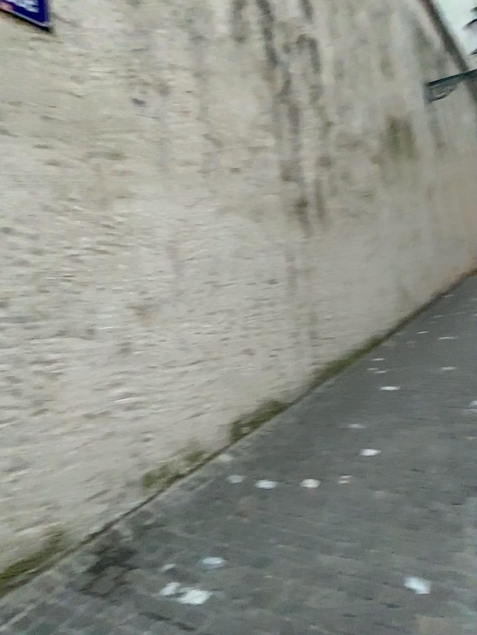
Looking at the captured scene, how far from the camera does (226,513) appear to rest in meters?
2.69

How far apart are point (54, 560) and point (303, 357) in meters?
2.58

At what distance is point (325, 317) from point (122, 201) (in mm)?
2509

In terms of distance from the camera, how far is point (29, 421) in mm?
2268

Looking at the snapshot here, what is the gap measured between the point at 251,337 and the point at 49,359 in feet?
5.46

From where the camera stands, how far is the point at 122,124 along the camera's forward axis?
2.88 m

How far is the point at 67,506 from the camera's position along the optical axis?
2381 millimetres

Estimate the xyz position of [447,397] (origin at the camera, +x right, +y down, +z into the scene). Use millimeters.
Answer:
(1638, 675, 4125)

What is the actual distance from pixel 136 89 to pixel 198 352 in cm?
157

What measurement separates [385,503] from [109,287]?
179 cm

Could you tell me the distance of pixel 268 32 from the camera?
4.28 m

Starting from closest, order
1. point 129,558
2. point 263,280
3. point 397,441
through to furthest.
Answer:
point 129,558, point 397,441, point 263,280

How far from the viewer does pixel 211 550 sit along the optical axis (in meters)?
2.38

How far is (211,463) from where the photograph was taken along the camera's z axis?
10.7 feet

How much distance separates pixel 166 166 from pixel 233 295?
0.97 m

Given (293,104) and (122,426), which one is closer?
(122,426)

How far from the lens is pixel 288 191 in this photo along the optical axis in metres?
4.38

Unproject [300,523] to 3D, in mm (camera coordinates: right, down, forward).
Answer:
(306, 1031, 2555)

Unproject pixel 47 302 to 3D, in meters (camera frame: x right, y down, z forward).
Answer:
(-0.86, -0.04, 2.40)

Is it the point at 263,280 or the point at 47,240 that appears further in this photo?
the point at 263,280

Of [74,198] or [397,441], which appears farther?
[397,441]

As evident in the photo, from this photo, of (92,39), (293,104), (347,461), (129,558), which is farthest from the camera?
(293,104)

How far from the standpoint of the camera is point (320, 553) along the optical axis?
231 cm
